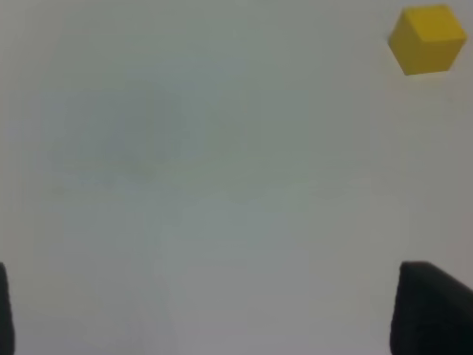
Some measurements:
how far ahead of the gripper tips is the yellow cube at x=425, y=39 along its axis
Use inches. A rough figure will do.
Around 14 inches
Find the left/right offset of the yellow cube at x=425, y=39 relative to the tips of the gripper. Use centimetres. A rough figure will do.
Right by 18 centimetres
